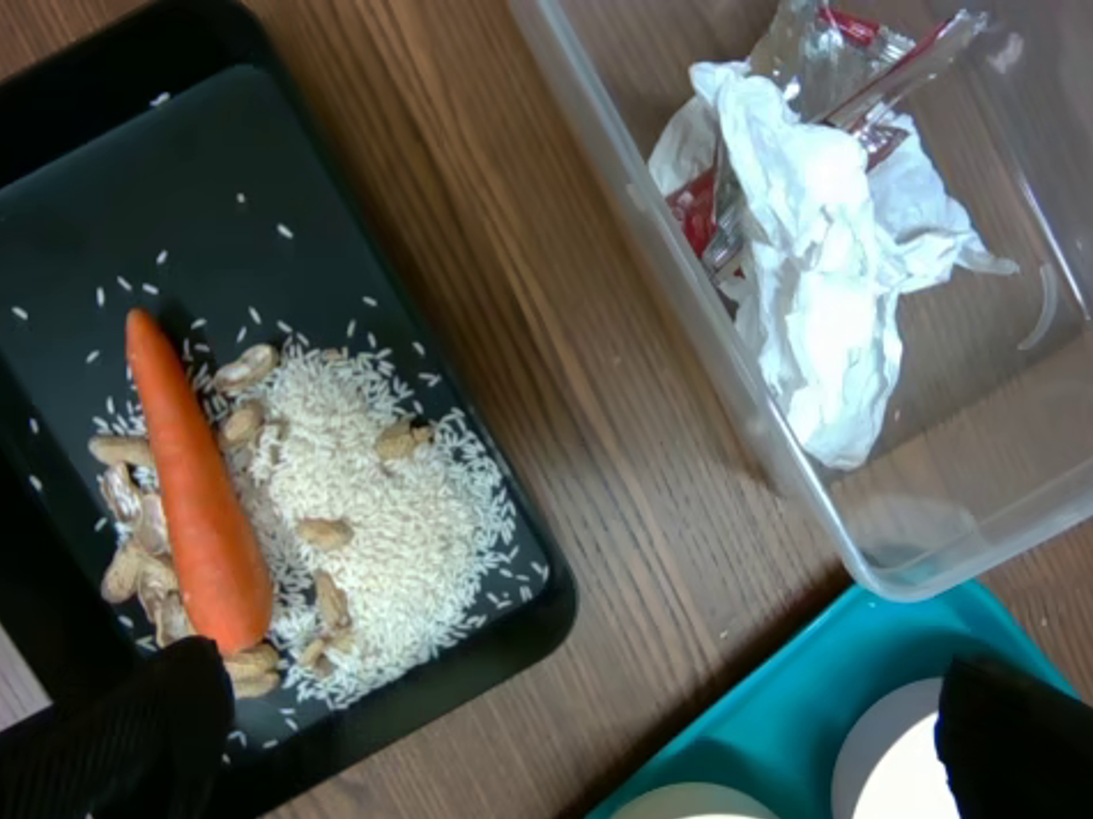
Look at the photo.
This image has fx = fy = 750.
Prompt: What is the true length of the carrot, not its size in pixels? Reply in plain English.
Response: I'd put the carrot at 13.6 centimetres.

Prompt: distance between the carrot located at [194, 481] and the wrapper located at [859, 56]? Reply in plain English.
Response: The distance is about 30.3 centimetres.

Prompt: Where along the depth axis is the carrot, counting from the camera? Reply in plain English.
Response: The carrot sits about 27.9 centimetres away.

